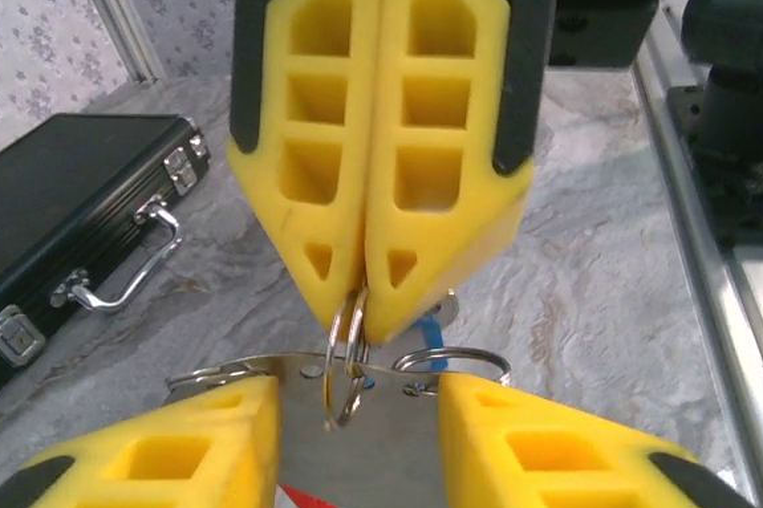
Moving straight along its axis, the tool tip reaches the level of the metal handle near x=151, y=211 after 0.335 m.
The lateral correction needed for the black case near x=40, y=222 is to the left.
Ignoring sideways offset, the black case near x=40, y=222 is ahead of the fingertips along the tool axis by 0.287 m.
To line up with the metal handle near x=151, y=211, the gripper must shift left.
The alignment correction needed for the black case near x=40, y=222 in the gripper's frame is 0.245 m left and 0.111 m down.
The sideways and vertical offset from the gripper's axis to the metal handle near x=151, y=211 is 0.176 m left and 0.124 m down.
